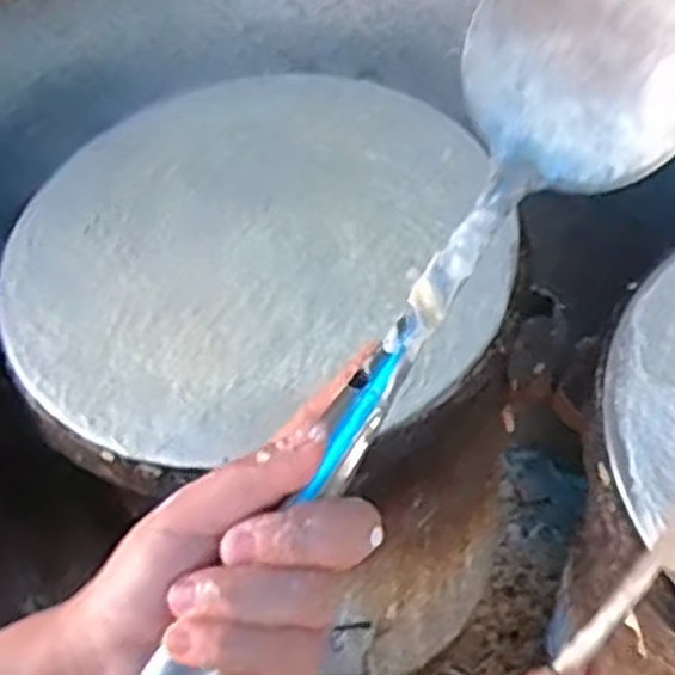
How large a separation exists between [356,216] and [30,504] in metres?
0.317

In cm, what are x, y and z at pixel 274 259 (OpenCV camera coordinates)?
(-4.5, -5.6, 67.6)

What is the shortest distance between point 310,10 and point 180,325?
37.3cm

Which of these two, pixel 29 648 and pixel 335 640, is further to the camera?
pixel 335 640

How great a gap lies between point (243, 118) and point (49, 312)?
0.227 meters

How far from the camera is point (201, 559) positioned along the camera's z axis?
303mm

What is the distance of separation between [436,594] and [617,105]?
1.978 feet

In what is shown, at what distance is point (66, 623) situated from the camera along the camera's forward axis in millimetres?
322

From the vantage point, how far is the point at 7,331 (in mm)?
679

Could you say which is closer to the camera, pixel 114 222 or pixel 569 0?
pixel 569 0

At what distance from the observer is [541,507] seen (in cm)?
144.8

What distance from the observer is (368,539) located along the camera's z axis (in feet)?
1.016

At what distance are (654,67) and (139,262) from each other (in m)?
0.428

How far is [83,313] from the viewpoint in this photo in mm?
674

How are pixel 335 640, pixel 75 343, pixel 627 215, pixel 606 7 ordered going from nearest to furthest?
pixel 606 7 < pixel 75 343 < pixel 335 640 < pixel 627 215

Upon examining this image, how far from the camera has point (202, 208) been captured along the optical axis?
716mm

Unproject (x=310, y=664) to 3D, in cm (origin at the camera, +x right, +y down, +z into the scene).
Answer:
(-0.9, 10.6, 30.5)

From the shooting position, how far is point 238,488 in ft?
1.001

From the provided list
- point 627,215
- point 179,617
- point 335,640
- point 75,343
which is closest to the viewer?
point 179,617

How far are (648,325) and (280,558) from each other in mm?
422

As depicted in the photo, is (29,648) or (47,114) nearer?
(29,648)

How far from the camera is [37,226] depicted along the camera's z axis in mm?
743

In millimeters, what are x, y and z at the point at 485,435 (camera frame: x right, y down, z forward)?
(116, 77, 729)
